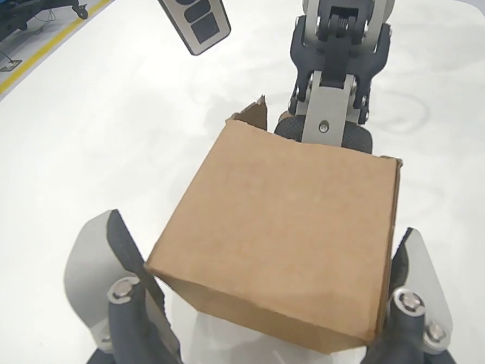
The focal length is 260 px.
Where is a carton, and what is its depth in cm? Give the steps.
Position in the image: (287, 232)
Edges: (189, 186), (389, 275)
Apparent size = √((389 − 189)² + (275 − 186)²) = 219 px
Actual size ≈ 8.5 cm
Distance = focal length × actual size / apparent size = 260 × 8.5 / 219 = 10.1 cm
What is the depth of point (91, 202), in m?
0.199
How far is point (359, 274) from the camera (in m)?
0.088
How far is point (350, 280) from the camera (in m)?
0.087
